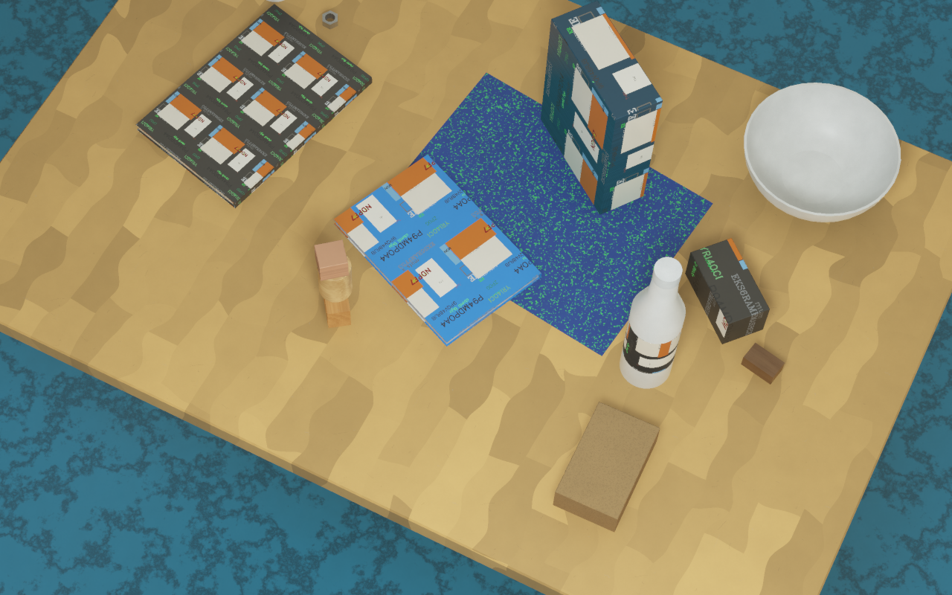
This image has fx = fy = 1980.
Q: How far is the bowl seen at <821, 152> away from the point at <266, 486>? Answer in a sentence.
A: Measured point to point, the bowl seen at <821, 152> and the point at <266, 486> are 3.6 ft apart.
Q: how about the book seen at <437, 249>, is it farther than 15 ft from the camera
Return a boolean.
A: false
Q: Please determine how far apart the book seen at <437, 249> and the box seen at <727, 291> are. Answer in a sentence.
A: The book seen at <437, 249> and the box seen at <727, 291> sit about 1.1 ft from each other.
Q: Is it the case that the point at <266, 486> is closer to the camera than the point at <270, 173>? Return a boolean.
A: false
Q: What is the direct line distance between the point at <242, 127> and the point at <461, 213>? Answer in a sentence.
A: In the real scene, the point at <242, 127> and the point at <461, 213> are separated by 1.0 ft, point to point.
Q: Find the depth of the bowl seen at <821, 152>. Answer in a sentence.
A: From the viewpoint of this photo, the bowl seen at <821, 152> is 8.0 ft away.
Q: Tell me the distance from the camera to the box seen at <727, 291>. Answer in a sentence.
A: As far as I can tell, the box seen at <727, 291> is 7.5 ft from the camera.
